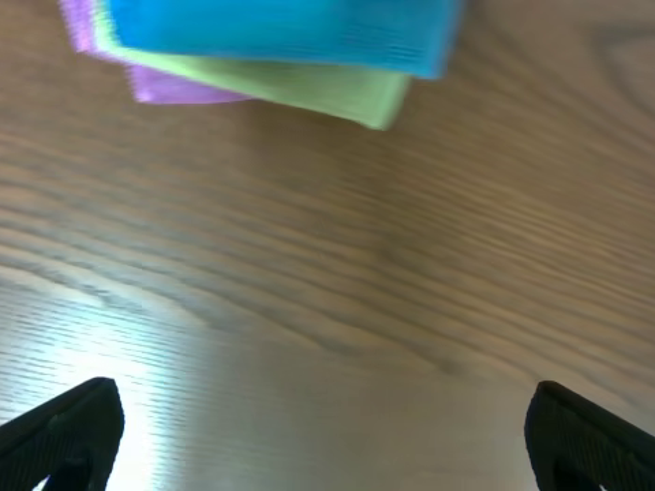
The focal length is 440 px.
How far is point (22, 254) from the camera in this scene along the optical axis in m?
0.233

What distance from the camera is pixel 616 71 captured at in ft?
1.015

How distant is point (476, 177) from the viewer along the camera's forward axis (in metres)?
0.295

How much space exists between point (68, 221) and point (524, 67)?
294 millimetres

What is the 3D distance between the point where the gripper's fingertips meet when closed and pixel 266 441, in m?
0.215

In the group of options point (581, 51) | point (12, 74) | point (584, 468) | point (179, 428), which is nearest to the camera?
point (584, 468)

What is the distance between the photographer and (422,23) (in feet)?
0.664

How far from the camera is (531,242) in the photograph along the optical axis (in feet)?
1.026

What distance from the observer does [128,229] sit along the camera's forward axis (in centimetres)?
24.5

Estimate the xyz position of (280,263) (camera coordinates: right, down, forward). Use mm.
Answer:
(-29, 11, 269)

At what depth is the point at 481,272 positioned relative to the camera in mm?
306

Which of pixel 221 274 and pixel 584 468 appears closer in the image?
pixel 584 468

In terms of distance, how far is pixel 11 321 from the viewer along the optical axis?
0.773ft

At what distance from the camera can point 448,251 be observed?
0.975ft

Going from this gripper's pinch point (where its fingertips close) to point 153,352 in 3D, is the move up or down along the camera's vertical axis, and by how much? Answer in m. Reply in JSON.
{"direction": "down", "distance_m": 0.029}

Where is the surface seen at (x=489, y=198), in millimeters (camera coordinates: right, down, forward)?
(108, -32, 299)

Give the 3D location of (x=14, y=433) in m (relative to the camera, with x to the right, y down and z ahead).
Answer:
(-0.048, 0.029, 0.067)

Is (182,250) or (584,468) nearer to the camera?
(584,468)

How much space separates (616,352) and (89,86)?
40.7cm

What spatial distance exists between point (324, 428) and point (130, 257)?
0.166 meters

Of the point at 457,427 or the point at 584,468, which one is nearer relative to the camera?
the point at 584,468

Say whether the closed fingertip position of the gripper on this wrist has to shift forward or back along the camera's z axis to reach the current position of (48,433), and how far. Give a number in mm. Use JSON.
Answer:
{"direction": "back", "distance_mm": 24}

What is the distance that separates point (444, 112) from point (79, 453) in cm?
26.5

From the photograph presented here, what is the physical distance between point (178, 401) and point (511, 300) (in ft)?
0.764

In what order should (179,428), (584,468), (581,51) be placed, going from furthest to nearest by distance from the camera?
(581,51) → (179,428) → (584,468)

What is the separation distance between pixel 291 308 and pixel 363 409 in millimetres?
89

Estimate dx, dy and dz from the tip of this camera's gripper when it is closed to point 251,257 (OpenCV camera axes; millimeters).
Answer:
(-43, -27, 169)
